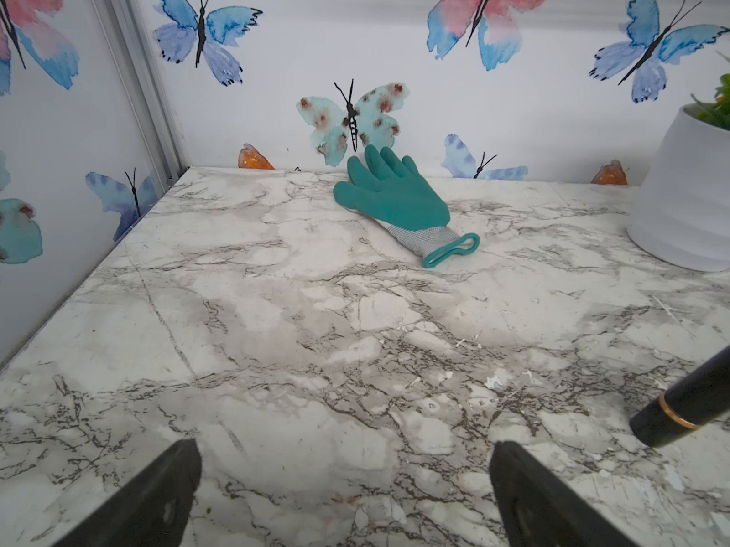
The forward distance from the fingertips along the approach axis to the white plant pot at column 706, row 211 is 19.1 centimeters.
The off-center distance of the white plant pot from the gripper centerline is 30.4 centimeters to the right.
Relative to the gripper, the largest wall butterfly at column 18, row 19 is on the left.
Looking down the gripper's axis, the fingertips are behind the largest wall butterfly at column 18, row 19 by 28.6 centimeters.
In image space, the end effector points at the white plant pot after moving up.
